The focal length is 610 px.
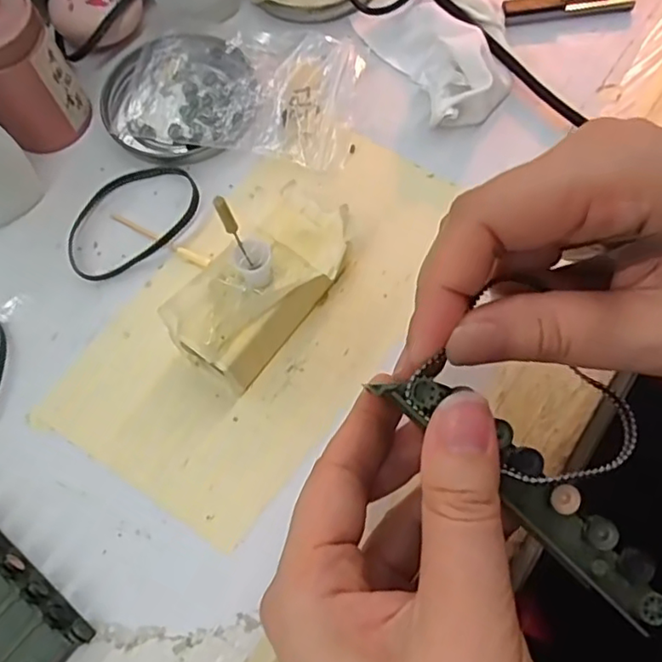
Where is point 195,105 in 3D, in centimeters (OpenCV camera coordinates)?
(-7.0, -11.6, 31.5)

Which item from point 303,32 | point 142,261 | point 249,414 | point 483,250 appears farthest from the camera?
point 303,32

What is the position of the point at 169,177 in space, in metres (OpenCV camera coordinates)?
(-0.080, -0.076, 0.304)

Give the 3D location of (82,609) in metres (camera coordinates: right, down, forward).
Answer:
(-0.095, 0.106, 0.233)

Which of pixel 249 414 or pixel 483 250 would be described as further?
pixel 249 414

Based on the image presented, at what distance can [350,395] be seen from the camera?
10.13 inches

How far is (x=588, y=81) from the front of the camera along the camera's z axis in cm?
31.1

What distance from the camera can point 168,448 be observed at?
0.834 ft

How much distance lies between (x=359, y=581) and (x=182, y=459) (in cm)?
11.2

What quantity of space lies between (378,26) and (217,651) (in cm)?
30.4

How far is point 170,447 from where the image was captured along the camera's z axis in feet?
0.835

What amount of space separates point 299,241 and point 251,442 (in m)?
0.085

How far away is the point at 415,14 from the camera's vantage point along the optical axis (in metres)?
0.322

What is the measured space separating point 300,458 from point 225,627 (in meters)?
0.068

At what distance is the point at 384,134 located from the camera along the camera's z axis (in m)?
0.308

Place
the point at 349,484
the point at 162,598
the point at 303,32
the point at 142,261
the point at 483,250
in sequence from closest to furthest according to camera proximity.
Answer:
the point at 483,250
the point at 349,484
the point at 162,598
the point at 142,261
the point at 303,32

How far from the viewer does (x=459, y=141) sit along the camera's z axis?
30.4 centimetres

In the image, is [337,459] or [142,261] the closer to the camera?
[337,459]

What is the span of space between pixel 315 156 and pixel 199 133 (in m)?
0.061

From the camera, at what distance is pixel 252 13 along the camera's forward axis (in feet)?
1.123

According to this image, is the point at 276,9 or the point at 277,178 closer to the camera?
the point at 277,178

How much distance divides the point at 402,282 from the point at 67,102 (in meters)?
0.189

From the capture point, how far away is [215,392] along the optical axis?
261mm
